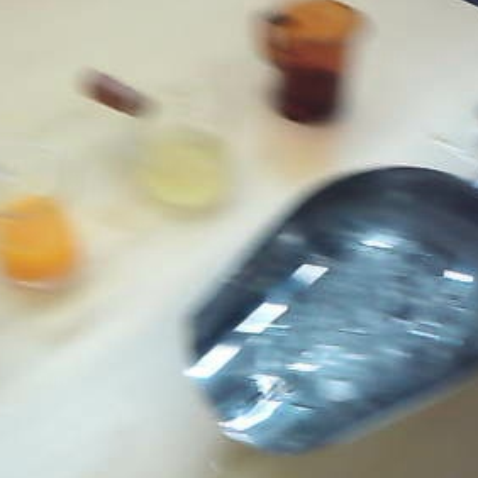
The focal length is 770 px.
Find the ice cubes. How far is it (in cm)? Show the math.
Pixel: (358, 311)
Edges: (213, 396), (471, 269)
Apparent size = sqrt((471 - 213)^2 + (396 - 269)^2) = 288 px
Physical size ≈ 12.9 cm
Depth = focal length * physical size / apparent size = 770 * 12.9 / 288 = 34.5 cm
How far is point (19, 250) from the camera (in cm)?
42.2
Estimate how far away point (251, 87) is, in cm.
56.1
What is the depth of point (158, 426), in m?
0.379
